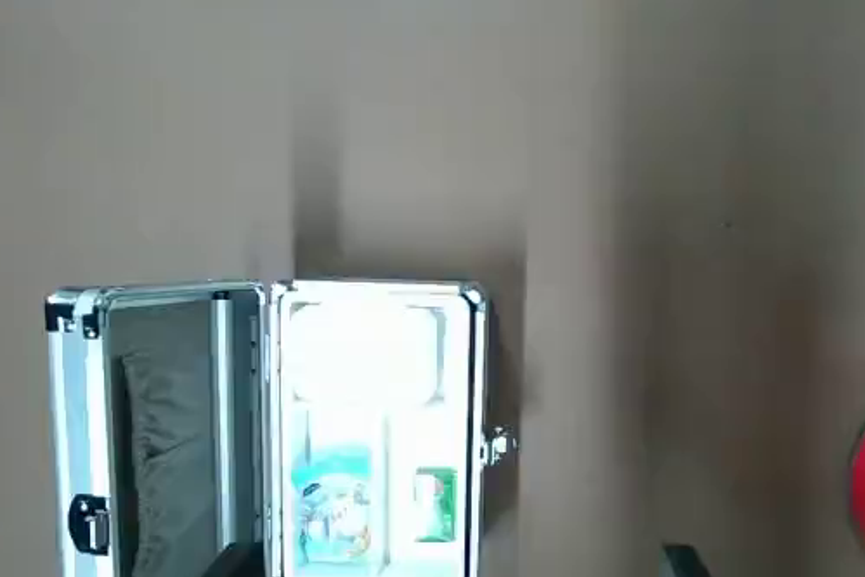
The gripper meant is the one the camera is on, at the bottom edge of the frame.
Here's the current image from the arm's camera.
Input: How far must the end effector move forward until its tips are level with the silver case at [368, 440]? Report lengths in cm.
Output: 37.6
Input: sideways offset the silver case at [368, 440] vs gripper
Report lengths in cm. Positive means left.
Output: 10.6
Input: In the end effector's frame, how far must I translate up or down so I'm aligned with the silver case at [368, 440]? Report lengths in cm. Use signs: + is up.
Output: -8.1
